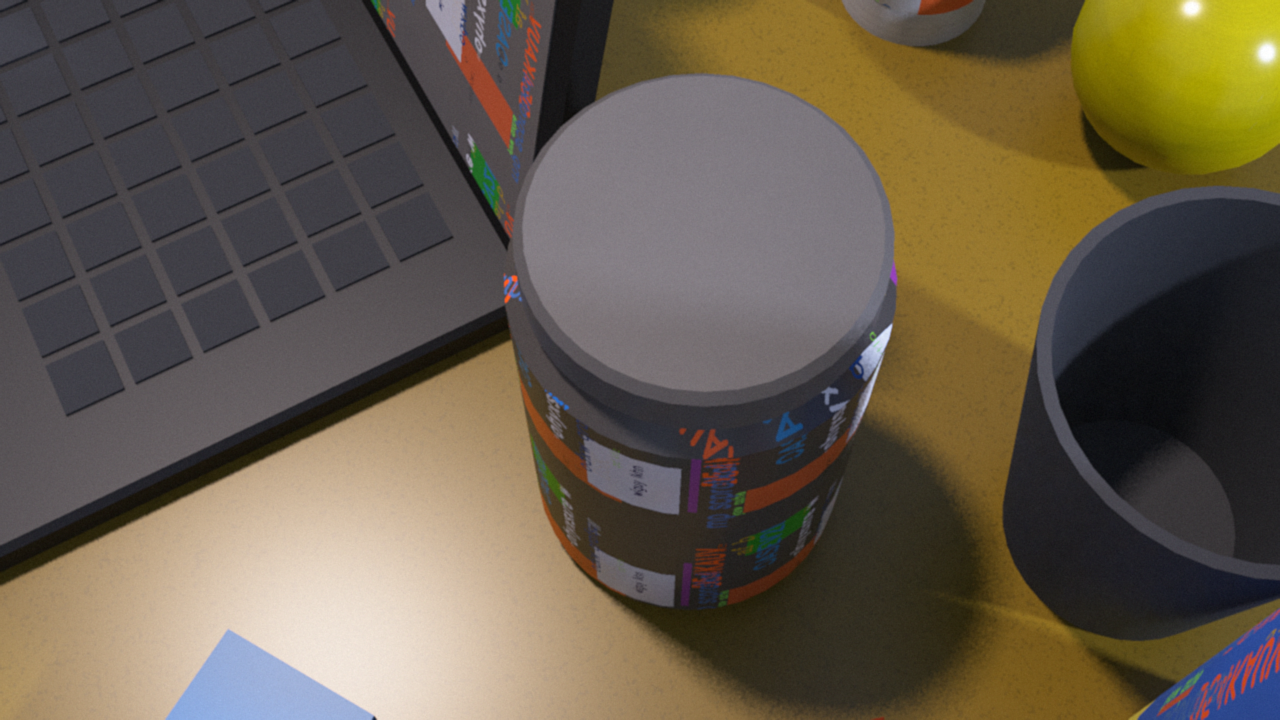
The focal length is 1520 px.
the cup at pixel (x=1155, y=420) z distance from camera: 40 centimeters
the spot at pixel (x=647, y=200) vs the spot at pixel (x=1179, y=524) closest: The spot at pixel (x=647, y=200)
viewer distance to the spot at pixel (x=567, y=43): 32 centimeters
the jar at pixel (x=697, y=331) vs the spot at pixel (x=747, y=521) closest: The jar at pixel (x=697, y=331)
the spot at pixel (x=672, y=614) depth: 38 centimeters
